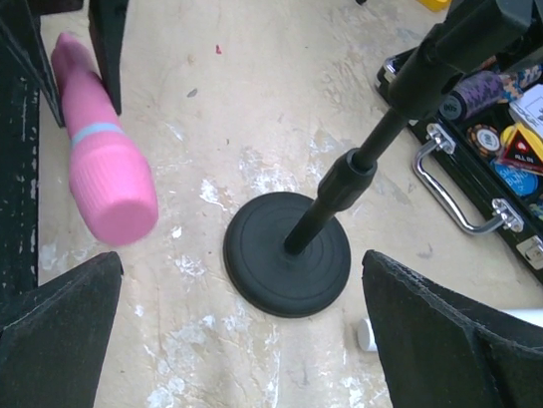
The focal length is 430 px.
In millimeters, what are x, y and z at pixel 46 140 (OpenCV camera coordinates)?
(-195, -55, 362)

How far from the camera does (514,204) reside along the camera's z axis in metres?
0.42

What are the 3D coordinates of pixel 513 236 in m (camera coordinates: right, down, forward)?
(0.231, 0.032, 0.427)

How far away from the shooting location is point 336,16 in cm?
53.5

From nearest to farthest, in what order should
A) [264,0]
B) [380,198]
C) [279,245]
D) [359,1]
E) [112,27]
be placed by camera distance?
[112,27] → [279,245] → [380,198] → [264,0] → [359,1]

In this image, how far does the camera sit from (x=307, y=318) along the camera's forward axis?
353mm

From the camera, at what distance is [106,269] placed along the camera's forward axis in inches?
5.02

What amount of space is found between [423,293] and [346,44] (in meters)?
0.46

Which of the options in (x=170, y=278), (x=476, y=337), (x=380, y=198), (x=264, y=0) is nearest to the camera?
(x=476, y=337)

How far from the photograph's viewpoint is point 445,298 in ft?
0.36

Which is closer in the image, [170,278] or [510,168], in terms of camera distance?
[170,278]

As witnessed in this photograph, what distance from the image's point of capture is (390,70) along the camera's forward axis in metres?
0.46

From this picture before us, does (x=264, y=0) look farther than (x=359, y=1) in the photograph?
No

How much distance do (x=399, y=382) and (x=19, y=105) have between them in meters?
0.38

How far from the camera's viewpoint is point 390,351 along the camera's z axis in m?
0.12

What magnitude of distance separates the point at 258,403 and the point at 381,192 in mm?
228

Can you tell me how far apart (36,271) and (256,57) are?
30.7cm

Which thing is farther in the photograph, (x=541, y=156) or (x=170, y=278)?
(x=541, y=156)

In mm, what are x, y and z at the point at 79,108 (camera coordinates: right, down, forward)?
(-122, -60, 266)

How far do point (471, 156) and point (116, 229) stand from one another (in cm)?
35.1

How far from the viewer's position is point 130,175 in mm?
221

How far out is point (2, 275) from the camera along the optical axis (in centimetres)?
30.1
